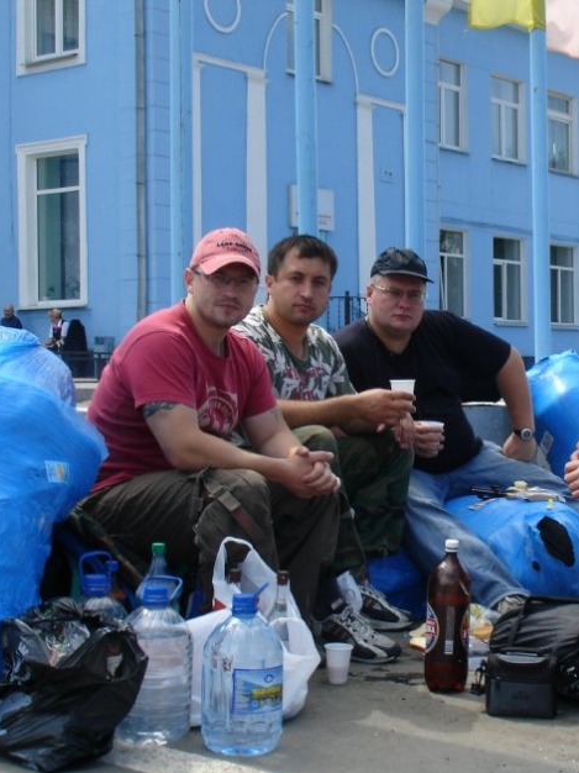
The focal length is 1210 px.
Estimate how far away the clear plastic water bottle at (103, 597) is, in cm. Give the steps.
Edge pixels: (92, 573), (114, 620)
True size ≈ 17.0 cm
Size in pixels = √((114 − 92)² + (620 − 573)²) = 52 px
Depth = focal length × true size / size in pixels = 1210 × 17.0 / 52 = 395.6 cm
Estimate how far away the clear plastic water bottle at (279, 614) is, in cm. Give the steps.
Edge pixels: (284, 571), (283, 645)
True size ≈ 24.5 cm
Size in pixels = √((284 − 283)² + (645 − 571)²) = 74 px
Depth = focal length × true size / size in pixels = 1210 × 24.5 / 74 = 400.6 cm
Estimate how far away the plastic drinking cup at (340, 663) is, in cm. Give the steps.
Edge pixels: (338, 642), (338, 685)
True size ≈ 15.1 cm
Size in pixels = 685 − 642 = 43 px
Depth = focal length × true size / size in pixels = 1210 × 15.1 / 43 = 424.9 cm
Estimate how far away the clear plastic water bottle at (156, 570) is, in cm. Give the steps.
Edge pixels: (156, 541), (139, 600)
True size ≈ 20.1 cm
Size in pixels = √((156 − 139)² + (600 − 541)²) = 61 px
Depth = focal length × true size / size in pixels = 1210 × 20.1 / 61 = 398.7 cm
